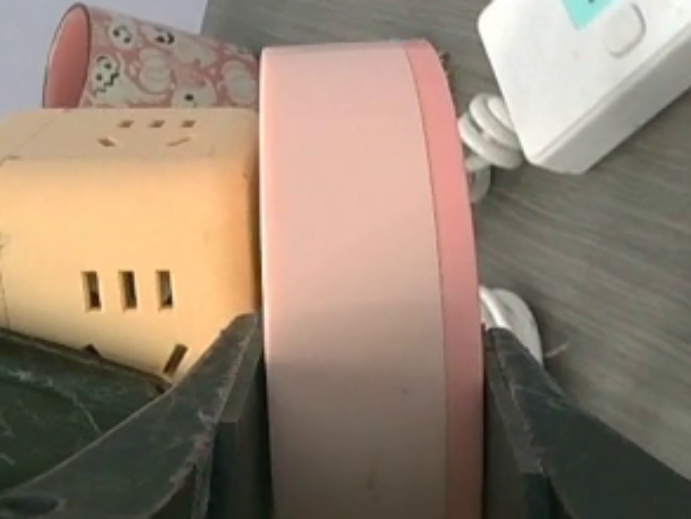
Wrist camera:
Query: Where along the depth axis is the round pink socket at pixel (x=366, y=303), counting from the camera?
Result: That's 11.7 cm.
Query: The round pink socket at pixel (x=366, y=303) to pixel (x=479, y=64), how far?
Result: Close to 32.7 cm.
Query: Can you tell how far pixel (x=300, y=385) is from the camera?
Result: The camera is 11.7 cm from pixel (x=300, y=385).
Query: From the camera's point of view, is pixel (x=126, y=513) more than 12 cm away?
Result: no
